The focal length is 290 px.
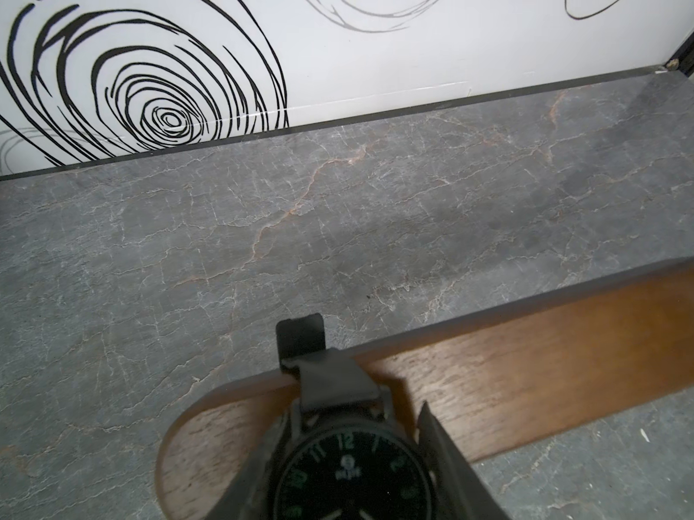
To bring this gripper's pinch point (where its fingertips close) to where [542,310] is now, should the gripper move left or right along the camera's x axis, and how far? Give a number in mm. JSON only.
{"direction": "right", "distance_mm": 72}

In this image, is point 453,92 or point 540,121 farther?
point 453,92

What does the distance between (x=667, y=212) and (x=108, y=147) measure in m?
0.679

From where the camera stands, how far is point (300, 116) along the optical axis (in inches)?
16.11

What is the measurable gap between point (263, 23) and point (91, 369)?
0.359 m

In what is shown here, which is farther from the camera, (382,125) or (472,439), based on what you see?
(382,125)

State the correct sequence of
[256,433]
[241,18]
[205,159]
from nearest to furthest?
[256,433], [241,18], [205,159]

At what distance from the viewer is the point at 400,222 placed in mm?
320

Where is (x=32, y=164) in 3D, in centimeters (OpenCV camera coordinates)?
(-40.3, -11.4, 38.2)

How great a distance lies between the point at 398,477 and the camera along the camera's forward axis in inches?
2.74

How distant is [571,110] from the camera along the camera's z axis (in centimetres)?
39.1

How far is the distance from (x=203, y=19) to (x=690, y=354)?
430 mm

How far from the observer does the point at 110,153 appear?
1.291ft

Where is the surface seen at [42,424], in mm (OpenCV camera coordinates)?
(-251, 126, 243)

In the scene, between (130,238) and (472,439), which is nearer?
(472,439)

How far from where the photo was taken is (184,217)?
1.078 feet

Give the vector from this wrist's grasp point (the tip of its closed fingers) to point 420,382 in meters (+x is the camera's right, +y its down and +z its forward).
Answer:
(0.024, -0.010, 0.008)

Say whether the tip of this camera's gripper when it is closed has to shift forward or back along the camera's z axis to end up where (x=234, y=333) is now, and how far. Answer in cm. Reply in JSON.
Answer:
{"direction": "forward", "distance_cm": 17.6}

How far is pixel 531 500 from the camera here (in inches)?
8.33

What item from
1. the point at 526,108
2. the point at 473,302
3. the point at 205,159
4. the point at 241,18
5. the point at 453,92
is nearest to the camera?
the point at 473,302

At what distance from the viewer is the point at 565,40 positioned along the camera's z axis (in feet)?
1.296

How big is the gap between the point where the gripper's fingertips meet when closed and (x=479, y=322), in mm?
59

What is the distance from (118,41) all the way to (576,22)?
1.791 feet

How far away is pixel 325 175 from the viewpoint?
1.148 feet

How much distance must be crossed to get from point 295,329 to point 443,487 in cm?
7.1

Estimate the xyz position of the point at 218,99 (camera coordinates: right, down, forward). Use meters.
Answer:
(-0.161, -0.189, 0.370)
